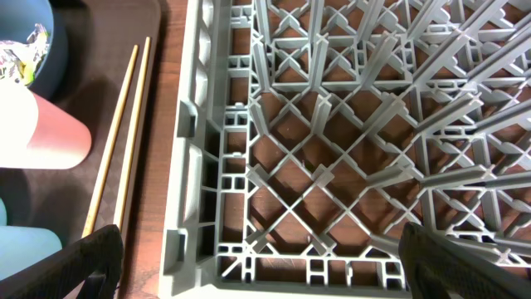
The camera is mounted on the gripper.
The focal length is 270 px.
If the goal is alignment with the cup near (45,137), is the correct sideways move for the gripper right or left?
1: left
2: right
1
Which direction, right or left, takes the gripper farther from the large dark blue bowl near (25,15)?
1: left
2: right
2
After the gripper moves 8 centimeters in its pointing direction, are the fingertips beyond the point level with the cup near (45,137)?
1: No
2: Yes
1
